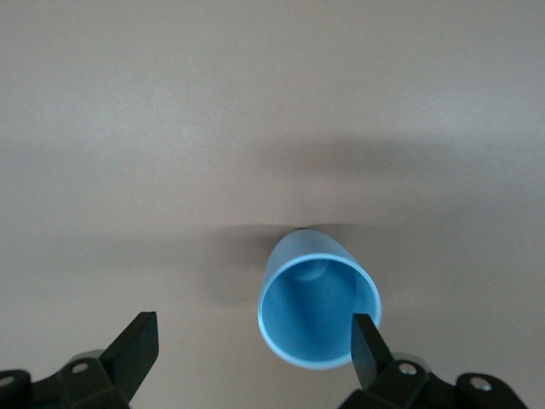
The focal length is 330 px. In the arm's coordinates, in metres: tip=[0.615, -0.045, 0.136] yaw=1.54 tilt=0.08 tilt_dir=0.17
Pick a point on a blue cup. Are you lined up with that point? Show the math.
Blue cup: at (315, 285)
Spot straight below the gripper: (256, 306)
Error right in the image ≈ 0.048 m
Error up in the image ≈ -0.029 m (as if seen from straight overhead; perspective puts the point's pixel above the landing spot)
Image right, in the arm's axes = (cos(yaw), sin(yaw)) = (cos(1.54), sin(1.54)) = (0.031, 1.000)
Image up, in the arm's axes = (-sin(yaw), cos(yaw)) = (-1.000, 0.031)
Move = error right × image right + error up × image up = 0.048 × (0.031, 1.000) + (-0.029) × (-1.000, 0.031) = (0.030, 0.047) m
Goal = tip + move = (0.615, -0.045) + (0.030, 0.047) = (0.645, 0.002) m
Distance to move = √(0.030² + 0.047²) = 0.056 m
Lined up (within 0.02 m)? 0.056 ≥ 0.02, so no
